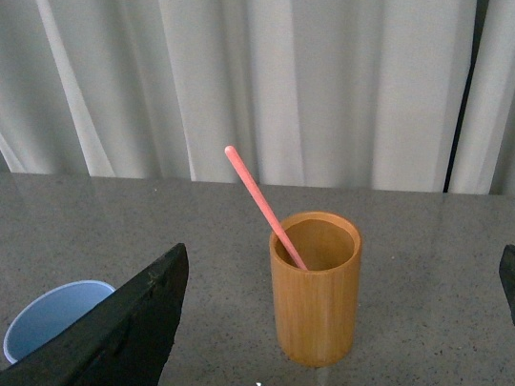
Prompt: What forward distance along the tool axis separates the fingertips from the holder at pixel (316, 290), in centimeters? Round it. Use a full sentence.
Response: Projected onto the approach axis, the distance from the fingertips to the holder at pixel (316, 290) comes to 14 cm.

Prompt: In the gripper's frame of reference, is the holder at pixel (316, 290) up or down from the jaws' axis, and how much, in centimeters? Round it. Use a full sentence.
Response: The TCP, moving up or down in the gripper's frame to center on the holder at pixel (316, 290), needs to go 16 cm down.

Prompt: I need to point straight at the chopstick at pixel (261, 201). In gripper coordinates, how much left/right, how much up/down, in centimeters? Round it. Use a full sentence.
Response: The alignment correction needed for the chopstick at pixel (261, 201) in the end effector's frame is 5 cm left and 11 cm down.

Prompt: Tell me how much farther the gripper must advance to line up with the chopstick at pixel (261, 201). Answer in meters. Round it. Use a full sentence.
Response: Only counting the approach direction, the chopstick at pixel (261, 201) is forward of the fingertip plane by 0.19 m.

